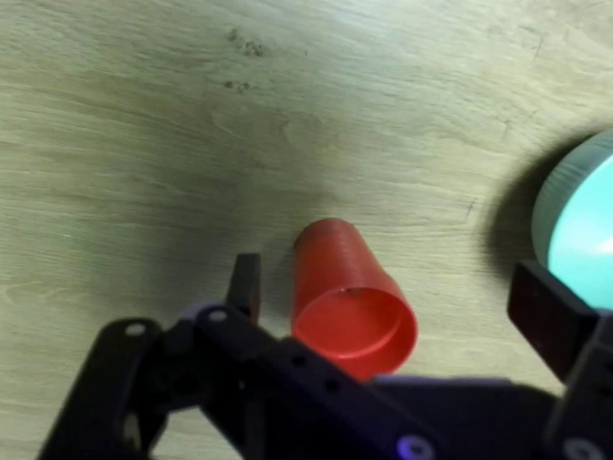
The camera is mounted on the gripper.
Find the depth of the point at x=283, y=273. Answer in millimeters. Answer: 379 millimeters
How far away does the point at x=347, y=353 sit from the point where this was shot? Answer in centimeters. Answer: 30.0 centimeters
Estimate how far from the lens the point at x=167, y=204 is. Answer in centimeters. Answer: 34.4 centimeters
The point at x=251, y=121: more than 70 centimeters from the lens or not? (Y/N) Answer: N
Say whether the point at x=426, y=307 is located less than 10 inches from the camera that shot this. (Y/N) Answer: N
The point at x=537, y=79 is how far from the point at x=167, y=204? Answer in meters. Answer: 0.278 meters
